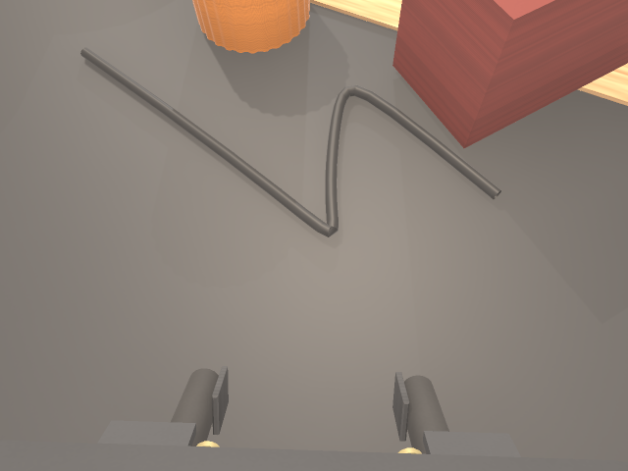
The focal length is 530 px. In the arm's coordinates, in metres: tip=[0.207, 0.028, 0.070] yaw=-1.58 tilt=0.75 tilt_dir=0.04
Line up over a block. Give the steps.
Block: pixel (504, 56)
Going straight down, the gripper lands at: (312, 396)
Error right in the image ≈ 0.053 m
Error up in the image ≈ 0.088 m
Image right, in the arm's axes = (cos(yaw), sin(yaw)) = (cos(-1.58), sin(-1.58)) = (-0.009, -1.000)
Image up, in the arm's axes = (-sin(yaw), cos(yaw)) = (1.000, -0.009)
Move = error right · image right + error up · image up = 0.053 · (-0.009, -1.000) + 0.088 · (1.000, -0.009) = (0.088, -0.054) m
Goal = tip + move = (0.207, 0.028) + (0.088, -0.054) = (0.295, -0.026) m
Distance to move = √(0.088² + (-0.054)²) = 0.103 m
Lined up before moving (within 0.02 m)? 0.103 ≥ 0.02, so no
